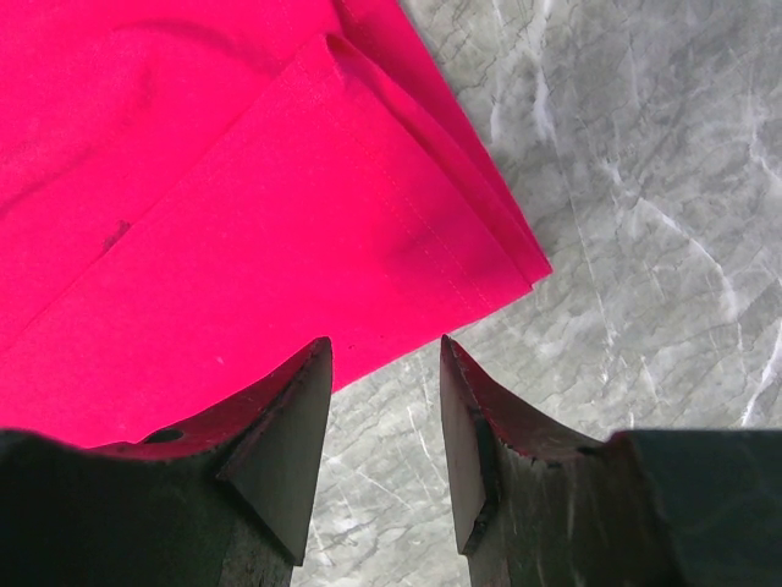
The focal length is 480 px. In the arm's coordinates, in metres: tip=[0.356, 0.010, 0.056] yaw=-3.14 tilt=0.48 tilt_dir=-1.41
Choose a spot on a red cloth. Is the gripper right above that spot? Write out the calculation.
Red cloth: at (240, 180)
Going straight down, the gripper lands at: (397, 294)
Offset right in the image ≈ -0.056 m
Offset up in the image ≈ 0.045 m
Image right, in the arm's axes = (cos(yaw), sin(yaw)) = (cos(-3.14), sin(-3.14)) = (-1.000, -0.002)
Image up, in the arm's axes = (-sin(yaw), cos(yaw)) = (0.002, -1.000)
Move = offset right × image right + offset up × image up = -0.056 × (-1.000, -0.002) + 0.045 × (0.002, -1.000) = (0.056, -0.045) m
New position = tip + move = (0.356, 0.010) + (0.056, -0.045) = (0.412, -0.035) m
Length of the move = √(0.056² + (-0.045)²) = 0.072 m
Lined up (within 0.02 m)? 0.072 ≥ 0.02, so no
